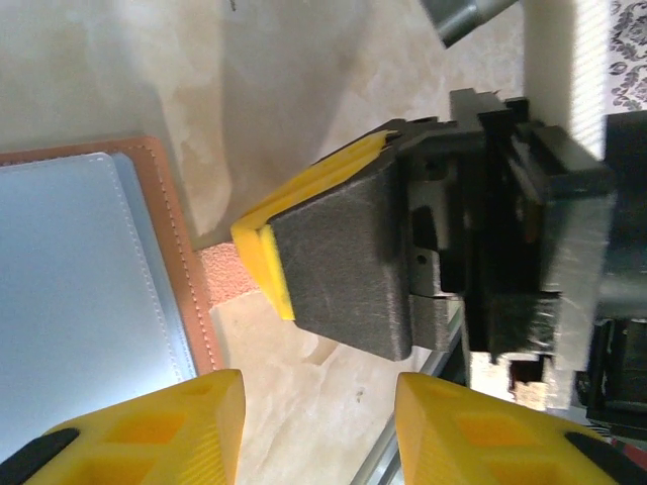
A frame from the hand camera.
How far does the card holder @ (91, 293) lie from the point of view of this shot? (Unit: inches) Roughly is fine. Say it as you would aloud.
Four inches
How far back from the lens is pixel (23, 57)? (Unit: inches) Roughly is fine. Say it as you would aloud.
Four inches
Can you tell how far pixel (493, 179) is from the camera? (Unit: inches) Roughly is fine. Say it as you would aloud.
Four inches
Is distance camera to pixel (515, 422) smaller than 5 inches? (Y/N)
Y
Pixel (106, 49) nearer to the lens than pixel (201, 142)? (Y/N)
Y
